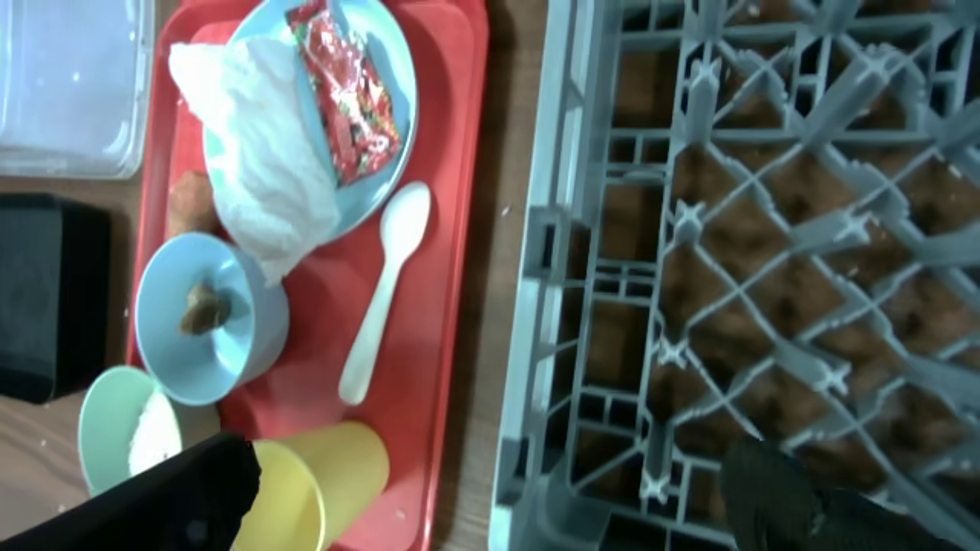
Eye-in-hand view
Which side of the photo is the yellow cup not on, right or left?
right

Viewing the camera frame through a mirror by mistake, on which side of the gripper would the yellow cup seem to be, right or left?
right

